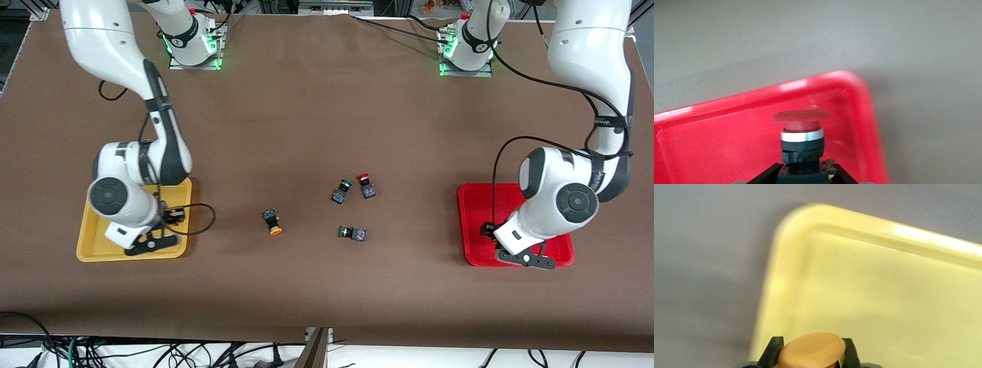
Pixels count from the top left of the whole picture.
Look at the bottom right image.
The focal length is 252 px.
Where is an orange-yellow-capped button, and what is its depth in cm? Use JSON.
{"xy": [812, 360], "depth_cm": 12.9}
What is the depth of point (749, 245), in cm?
22.3
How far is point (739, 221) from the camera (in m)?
0.218
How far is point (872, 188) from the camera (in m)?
0.226
